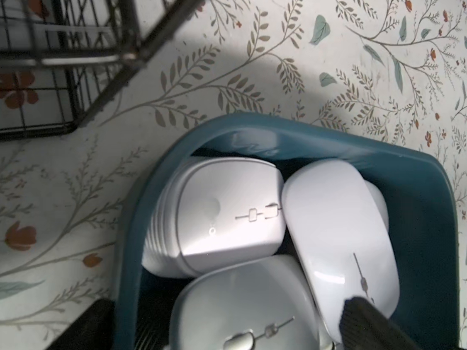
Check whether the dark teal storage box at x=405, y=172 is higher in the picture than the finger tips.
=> yes
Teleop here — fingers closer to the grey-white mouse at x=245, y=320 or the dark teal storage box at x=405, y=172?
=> the grey-white mouse
